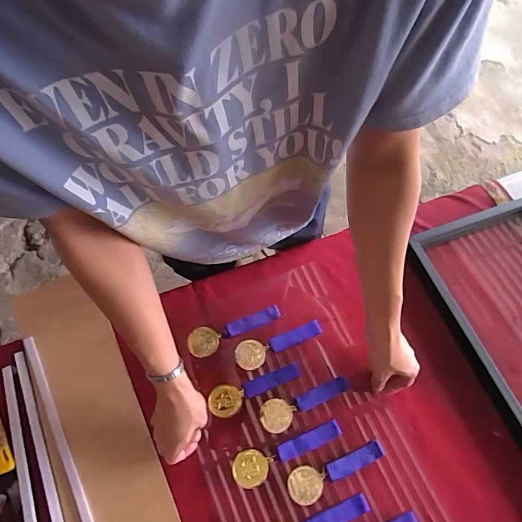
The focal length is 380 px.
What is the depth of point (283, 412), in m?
0.592
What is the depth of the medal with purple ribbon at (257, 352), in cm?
63.5
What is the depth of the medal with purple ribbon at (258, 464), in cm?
56.6
